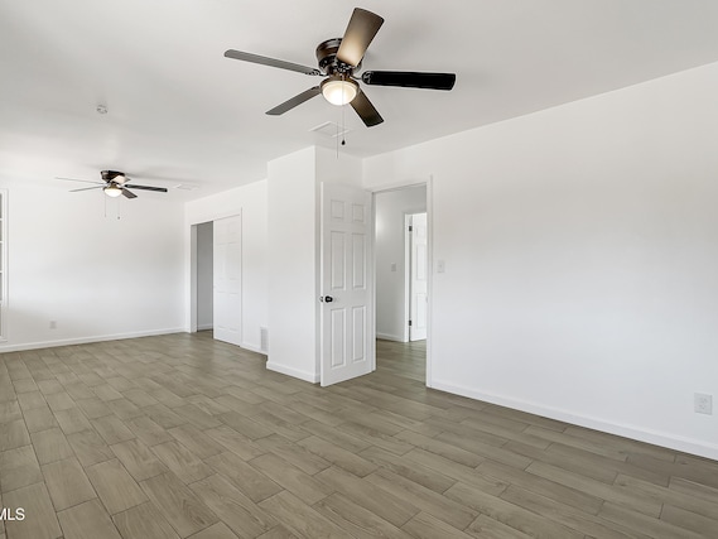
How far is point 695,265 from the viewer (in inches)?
105

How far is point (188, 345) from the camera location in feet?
20.0

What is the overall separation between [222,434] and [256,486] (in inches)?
31.0

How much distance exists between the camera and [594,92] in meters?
2.97

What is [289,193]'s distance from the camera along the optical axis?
14.4 ft

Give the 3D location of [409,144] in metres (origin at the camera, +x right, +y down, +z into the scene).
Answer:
(0.53, -1.34, 4.09)

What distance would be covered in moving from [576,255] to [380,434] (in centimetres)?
210

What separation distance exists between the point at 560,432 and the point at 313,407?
2005 mm

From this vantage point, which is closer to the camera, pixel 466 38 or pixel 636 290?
pixel 466 38

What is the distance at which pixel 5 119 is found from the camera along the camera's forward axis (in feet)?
10.3

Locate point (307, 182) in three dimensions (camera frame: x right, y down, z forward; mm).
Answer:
(-579, -962, 4164)

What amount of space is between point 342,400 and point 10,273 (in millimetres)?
5549

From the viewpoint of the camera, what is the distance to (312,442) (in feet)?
9.00

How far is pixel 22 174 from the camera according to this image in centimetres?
502

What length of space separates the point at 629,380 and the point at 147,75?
13.3 ft

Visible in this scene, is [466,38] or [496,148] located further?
[496,148]

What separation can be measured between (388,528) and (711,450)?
2311 millimetres

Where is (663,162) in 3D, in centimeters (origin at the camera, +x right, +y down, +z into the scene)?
(213, -76, 278)

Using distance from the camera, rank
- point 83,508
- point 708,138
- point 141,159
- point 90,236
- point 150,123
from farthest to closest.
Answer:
point 90,236, point 141,159, point 150,123, point 708,138, point 83,508

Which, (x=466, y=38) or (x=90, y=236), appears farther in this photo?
(x=90, y=236)

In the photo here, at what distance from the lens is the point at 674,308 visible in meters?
2.74

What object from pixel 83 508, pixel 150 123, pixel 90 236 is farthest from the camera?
pixel 90 236

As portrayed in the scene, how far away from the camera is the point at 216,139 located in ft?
12.6
